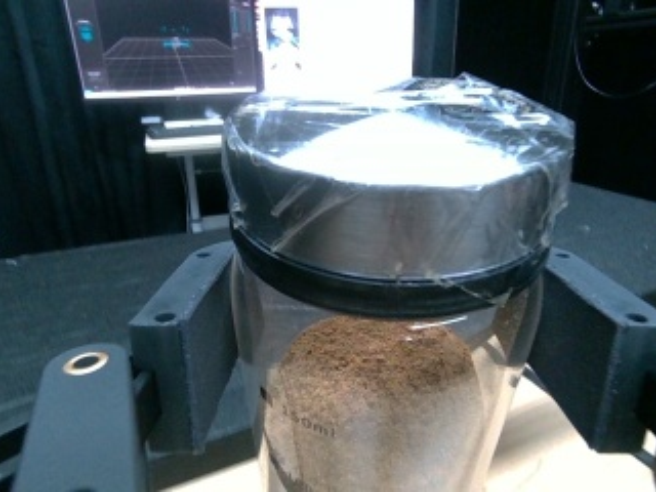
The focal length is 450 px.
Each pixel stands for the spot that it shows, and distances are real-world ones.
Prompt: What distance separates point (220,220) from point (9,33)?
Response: About 3 ft

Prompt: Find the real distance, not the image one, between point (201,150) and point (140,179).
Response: About 2 ft

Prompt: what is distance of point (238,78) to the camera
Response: About 6 ft

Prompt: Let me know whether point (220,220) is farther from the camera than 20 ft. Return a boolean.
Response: False

